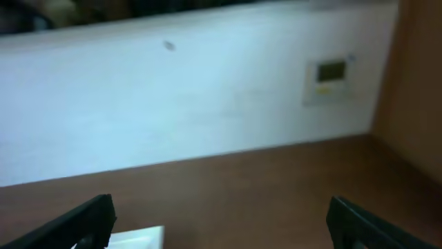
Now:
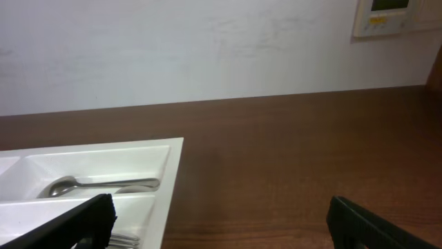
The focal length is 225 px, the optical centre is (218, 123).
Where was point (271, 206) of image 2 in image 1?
out of view
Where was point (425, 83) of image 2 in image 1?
[368, 132]
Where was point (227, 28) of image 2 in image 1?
[195, 101]
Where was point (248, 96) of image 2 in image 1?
[219, 154]
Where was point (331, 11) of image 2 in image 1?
[284, 84]
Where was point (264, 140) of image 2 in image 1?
[232, 211]
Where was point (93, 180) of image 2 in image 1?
out of view
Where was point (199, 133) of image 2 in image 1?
[175, 204]
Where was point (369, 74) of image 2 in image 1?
[321, 128]
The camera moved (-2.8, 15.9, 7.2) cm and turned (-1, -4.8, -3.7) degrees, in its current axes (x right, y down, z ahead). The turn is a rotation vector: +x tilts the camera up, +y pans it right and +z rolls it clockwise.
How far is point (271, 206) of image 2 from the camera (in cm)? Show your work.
Same point in image 1: out of view, so can't triangulate
Depth ≈ 29.8 cm
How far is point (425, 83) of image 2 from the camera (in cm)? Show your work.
Same point in image 1: (368, 132)
Lens distortion: small
With the camera's turn undone = (368, 132) rotated by (1, 4.8, 3.7) degrees = (396, 139)
Parallax in y = 139 - 83 = 56 px
Pixels from centre = 139 - 123 = 16 px
Depth = (focal length · move down - pixels from centre · move ahead) / parallax = (225 · 15.9 - 16 · 7.2) / 56 = (3577.5 - 115.2) / 56 = 3462.3 / 56 = 61.8 cm
